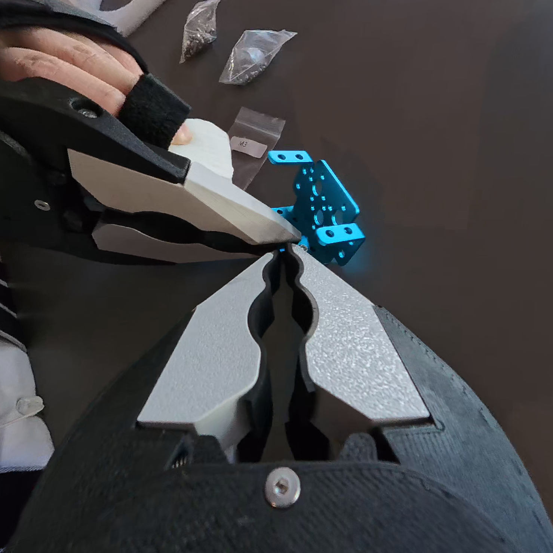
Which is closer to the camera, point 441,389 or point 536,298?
point 441,389

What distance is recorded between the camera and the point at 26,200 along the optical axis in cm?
13.0

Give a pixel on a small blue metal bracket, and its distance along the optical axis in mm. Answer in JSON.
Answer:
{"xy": [324, 206], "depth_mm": 146}

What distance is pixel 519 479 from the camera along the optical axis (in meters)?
0.052

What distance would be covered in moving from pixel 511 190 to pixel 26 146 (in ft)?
0.662

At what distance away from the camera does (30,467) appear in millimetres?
163

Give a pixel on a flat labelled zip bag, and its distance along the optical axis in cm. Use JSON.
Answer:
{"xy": [256, 136], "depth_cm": 20.2}

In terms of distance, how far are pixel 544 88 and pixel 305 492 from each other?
207mm

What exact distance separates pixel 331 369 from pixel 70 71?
145 mm

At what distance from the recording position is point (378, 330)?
86mm

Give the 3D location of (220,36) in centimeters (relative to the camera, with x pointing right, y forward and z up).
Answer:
(-4.3, 24.6, 19.3)

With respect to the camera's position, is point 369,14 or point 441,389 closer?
point 441,389

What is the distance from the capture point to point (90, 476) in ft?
0.186

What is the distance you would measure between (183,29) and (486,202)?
0.937 feet

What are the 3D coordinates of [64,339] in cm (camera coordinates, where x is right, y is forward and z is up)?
(-14.1, 20.9, -4.3)

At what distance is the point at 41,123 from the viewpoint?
103 mm

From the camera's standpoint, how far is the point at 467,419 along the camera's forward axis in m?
0.062

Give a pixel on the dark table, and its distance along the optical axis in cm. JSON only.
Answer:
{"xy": [491, 190], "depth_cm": 14.1}

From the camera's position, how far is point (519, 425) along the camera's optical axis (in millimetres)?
113

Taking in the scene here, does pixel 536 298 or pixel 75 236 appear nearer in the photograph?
pixel 536 298
